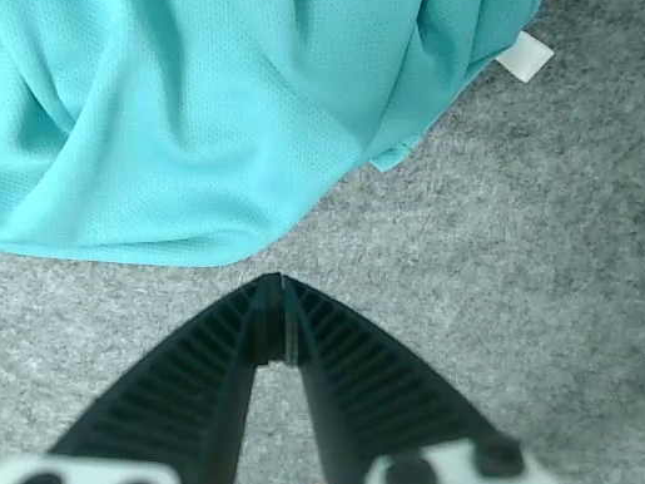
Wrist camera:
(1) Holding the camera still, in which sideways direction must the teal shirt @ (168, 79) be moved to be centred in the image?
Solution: right
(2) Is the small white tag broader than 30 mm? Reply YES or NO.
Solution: NO
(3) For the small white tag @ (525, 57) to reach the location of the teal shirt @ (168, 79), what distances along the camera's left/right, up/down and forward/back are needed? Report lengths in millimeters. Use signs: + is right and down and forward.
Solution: -107, +9, -11
